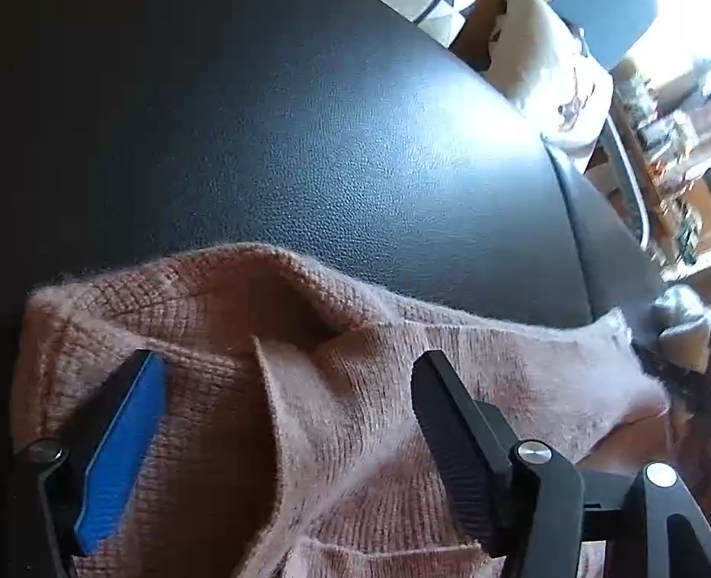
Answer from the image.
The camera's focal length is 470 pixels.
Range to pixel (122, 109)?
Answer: about 142 mm
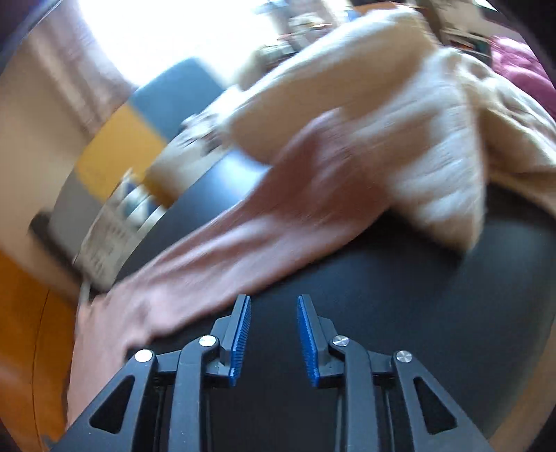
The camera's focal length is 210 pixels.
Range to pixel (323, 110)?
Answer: about 180 mm
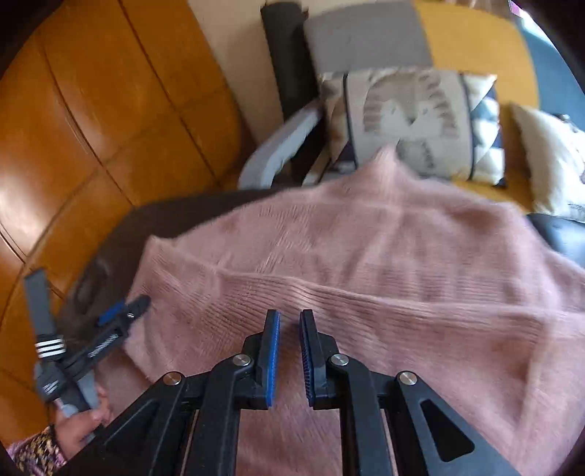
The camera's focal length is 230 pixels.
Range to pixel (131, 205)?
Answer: about 634 mm
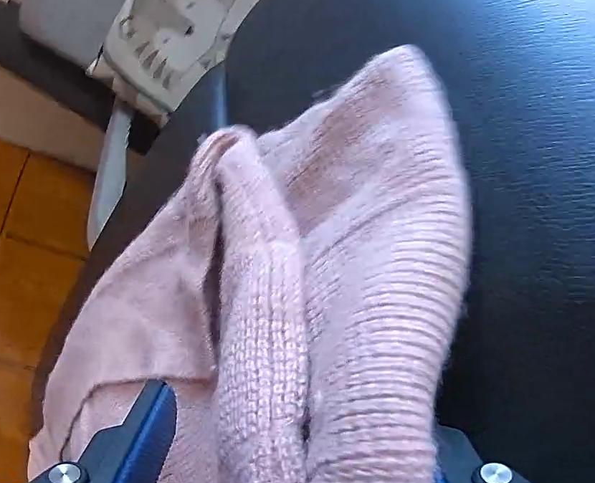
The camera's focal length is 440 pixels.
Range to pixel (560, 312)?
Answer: about 109 mm
